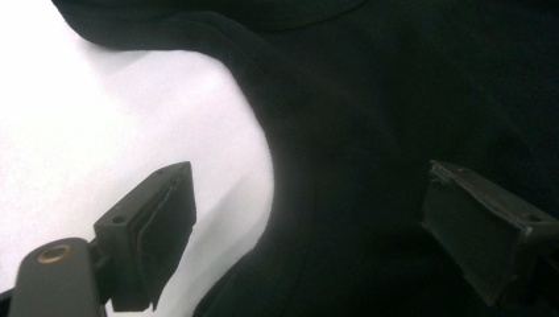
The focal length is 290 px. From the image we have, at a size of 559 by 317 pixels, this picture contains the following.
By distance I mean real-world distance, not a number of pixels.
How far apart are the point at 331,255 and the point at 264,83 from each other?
0.08 meters

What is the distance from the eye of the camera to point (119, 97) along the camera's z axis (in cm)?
14.1

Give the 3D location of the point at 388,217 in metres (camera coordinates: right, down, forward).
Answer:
(0.038, 0.021, 0.099)

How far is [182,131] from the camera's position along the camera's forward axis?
0.13 metres

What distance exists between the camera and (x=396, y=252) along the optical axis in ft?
0.32

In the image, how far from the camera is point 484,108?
124 millimetres

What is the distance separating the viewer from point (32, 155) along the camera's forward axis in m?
0.13

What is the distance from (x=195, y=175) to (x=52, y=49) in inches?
4.86

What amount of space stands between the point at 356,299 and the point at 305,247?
0.02 meters

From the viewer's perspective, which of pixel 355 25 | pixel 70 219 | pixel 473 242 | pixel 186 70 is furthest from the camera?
pixel 355 25

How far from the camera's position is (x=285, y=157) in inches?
4.24

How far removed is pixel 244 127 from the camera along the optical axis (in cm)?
12.9

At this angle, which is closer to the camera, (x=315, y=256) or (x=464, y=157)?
(x=315, y=256)

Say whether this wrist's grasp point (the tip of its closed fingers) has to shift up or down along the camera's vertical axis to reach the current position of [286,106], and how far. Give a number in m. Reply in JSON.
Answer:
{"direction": "up", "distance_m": 0.030}

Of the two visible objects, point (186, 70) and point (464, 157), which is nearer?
point (464, 157)

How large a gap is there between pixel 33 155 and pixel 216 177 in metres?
0.08

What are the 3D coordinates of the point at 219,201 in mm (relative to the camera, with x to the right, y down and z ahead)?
(-24, 18, 116)

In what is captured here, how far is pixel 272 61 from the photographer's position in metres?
0.14

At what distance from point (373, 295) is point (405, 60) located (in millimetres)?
122

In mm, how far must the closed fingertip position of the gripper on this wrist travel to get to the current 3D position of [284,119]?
30

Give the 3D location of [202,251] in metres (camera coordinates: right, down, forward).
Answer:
(-0.029, 0.035, 0.107)

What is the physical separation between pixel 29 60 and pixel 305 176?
0.17m

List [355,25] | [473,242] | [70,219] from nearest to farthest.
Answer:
1. [473,242]
2. [70,219]
3. [355,25]

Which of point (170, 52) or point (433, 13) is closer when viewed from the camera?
point (170, 52)

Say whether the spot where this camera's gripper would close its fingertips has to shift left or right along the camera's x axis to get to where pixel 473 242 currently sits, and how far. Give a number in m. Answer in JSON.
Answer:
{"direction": "right", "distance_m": 0.037}

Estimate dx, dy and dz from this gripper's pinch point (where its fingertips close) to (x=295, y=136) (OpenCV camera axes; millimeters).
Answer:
(-4, -15, 5)

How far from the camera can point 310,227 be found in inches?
3.97
